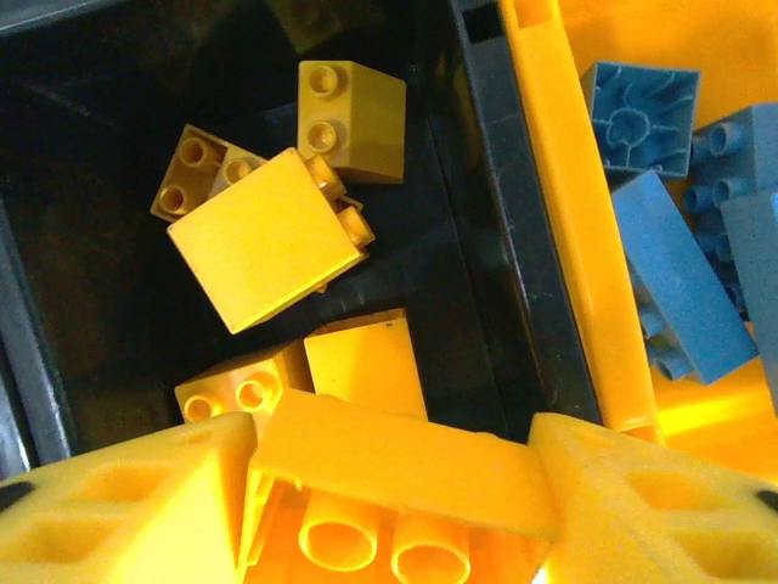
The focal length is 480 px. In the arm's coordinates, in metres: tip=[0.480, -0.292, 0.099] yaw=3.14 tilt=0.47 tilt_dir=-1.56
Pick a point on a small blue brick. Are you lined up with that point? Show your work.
Small blue brick: at (751, 215)
Going straight down, the gripper lands at: (392, 438)
Gap right in the picture ≈ 0.090 m
Gap up in the picture ≈ 0.048 m
Picture right, in the arm's axes = (cos(yaw), sin(yaw)) = (cos(3.14), sin(3.14)) = (-1.000, 0.002)
Picture up, in the arm's axes = (-sin(yaw), cos(yaw)) = (-0.002, -1.000)
Move = gap right × picture right + gap up × picture up = 0.090 × (-1.000, 0.002) + 0.048 × (-0.002, -1.000) = (-0.090, -0.048) m
Goal = tip + move = (0.480, -0.292) + (-0.090, -0.048) = (0.390, -0.340) m
Length of the move = √((-0.090)² + (-0.048)²) = 0.102 m
Lined up (within 0.02 m)? 0.102 ≥ 0.02, so no
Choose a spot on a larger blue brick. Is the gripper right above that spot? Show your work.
Larger blue brick: at (695, 333)
Going straight down, the gripper lands at: (392, 438)
Gap right in the picture ≈ 0.087 m
Gap up in the picture ≈ 0.016 m
Picture right, in the arm's axes = (cos(yaw), sin(yaw)) = (cos(3.14), sin(3.14)) = (-1.000, 0.002)
Picture up, in the arm's axes = (-sin(yaw), cos(yaw)) = (-0.002, -1.000)
Move = gap right × picture right + gap up × picture up = 0.087 × (-1.000, 0.002) + 0.016 × (-0.002, -1.000) = (-0.087, -0.016) m
Goal = tip + move = (0.480, -0.292) + (-0.087, -0.016) = (0.393, -0.308) m
Length of the move = √((-0.087)² + (-0.016)²) = 0.088 m
Lined up (within 0.02 m)? 0.088 ≥ 0.02, so no
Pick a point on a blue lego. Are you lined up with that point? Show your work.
Blue lego: at (641, 106)
Going straight down, the gripper lands at: (392, 438)
Gap right in the picture ≈ 0.079 m
Gap up in the picture ≈ 0.087 m
Picture right, in the arm's axes = (cos(yaw), sin(yaw)) = (cos(3.14), sin(3.14)) = (-1.000, 0.002)
Picture up, in the arm's axes = (-sin(yaw), cos(yaw)) = (-0.002, -1.000)
Move = gap right × picture right + gap up × picture up = 0.079 × (-1.000, 0.002) + 0.087 × (-0.002, -1.000) = (-0.079, -0.087) m
Goal = tip + move = (0.480, -0.292) + (-0.079, -0.087) = (0.401, -0.379) m
Length of the move = √((-0.079)² + (-0.087)²) = 0.118 m
Lined up (within 0.02 m)? 0.118 ≥ 0.02, so no
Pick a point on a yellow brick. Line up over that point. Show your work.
Yellow brick: at (353, 104)
Going straight down, the gripper lands at: (392, 438)
Gap right in the picture ≈ -0.013 m
Gap up in the picture ≈ 0.082 m
Picture right, in the arm's axes = (cos(yaw), sin(yaw)) = (cos(3.14), sin(3.14)) = (-1.000, 0.002)
Picture up, in the arm's axes = (-sin(yaw), cos(yaw)) = (-0.002, -1.000)
Move = gap right × picture right + gap up × picture up = -0.013 × (-1.000, 0.002) + 0.082 × (-0.002, -1.000) = (0.013, -0.082) m
Goal = tip + move = (0.480, -0.292) + (0.013, -0.082) = (0.493, -0.374) m
Length of the move = √(0.013² + (-0.082)²) = 0.083 m
Already lined up (within 0.02 m)? 0.083 ≥ 0.02, so no
